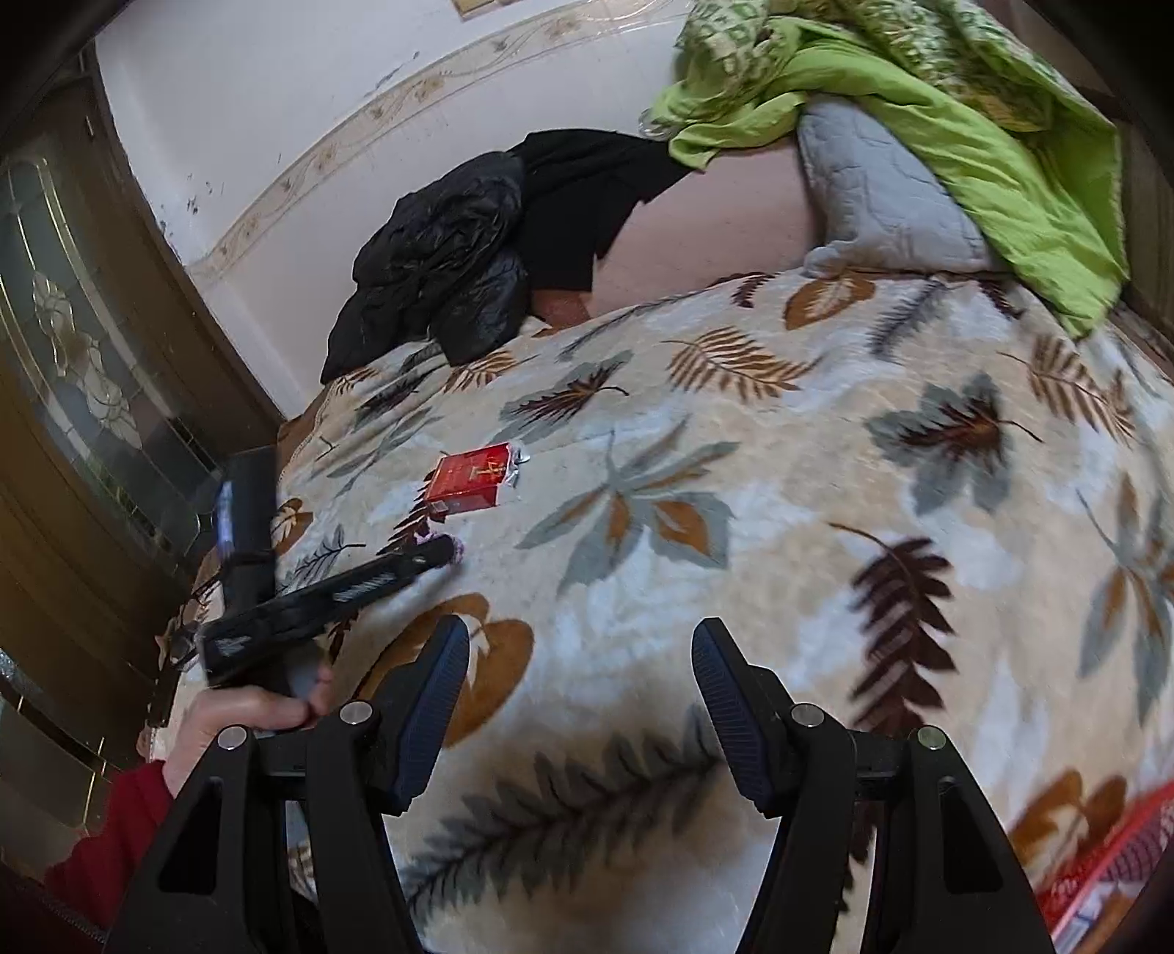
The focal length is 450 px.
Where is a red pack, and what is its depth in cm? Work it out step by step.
Location: (470, 479)
Edges: (426, 490), (517, 470)
Size in the image = √((517 − 426)² + (490 − 470)²) = 93 px
Actual size ≈ 8.4 cm
Depth = focal length × actual size / size in the image = 450 × 8.4 / 93 = 40.6 cm
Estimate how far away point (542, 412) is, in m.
0.453
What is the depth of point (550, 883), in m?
0.152
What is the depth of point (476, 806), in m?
0.188
